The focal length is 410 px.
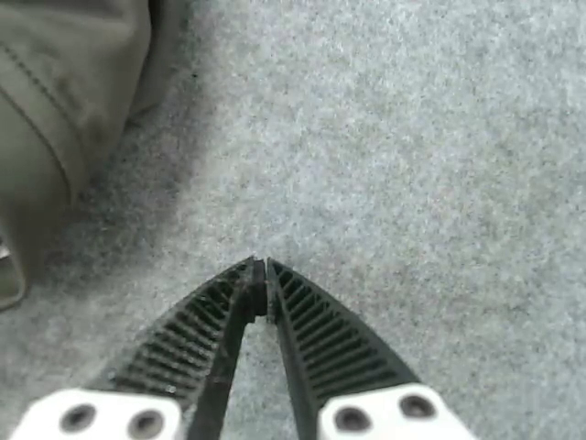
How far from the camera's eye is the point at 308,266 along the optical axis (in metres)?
0.138

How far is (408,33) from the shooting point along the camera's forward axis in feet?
0.484

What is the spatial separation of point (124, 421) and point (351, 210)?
94 millimetres

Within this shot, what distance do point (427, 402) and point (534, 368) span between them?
0.303 ft

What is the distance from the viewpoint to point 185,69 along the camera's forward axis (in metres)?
0.140

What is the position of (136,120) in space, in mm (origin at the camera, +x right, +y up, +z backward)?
(-50, 31, -138)

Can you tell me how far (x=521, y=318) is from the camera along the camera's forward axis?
144mm

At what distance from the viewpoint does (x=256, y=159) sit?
139mm

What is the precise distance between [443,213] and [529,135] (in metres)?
0.043

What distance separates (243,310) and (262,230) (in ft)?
0.109

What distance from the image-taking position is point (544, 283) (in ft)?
0.476

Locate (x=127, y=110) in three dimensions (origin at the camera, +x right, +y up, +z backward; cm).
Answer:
(-5.1, 3.3, -13.3)

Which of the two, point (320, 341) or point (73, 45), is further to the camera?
point (73, 45)

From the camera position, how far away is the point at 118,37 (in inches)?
4.89

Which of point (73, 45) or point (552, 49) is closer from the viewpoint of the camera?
point (73, 45)

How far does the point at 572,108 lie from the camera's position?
0.495 feet

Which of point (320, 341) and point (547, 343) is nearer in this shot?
point (320, 341)

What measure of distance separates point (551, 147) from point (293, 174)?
0.093m

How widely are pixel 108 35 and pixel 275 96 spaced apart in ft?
0.175

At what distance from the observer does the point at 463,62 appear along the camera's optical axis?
0.148 meters

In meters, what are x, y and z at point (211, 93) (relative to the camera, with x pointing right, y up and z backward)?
(-0.026, 0.041, -0.140)

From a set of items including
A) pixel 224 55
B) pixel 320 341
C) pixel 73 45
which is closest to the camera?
pixel 320 341

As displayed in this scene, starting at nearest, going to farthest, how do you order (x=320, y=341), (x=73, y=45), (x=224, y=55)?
(x=320, y=341), (x=73, y=45), (x=224, y=55)
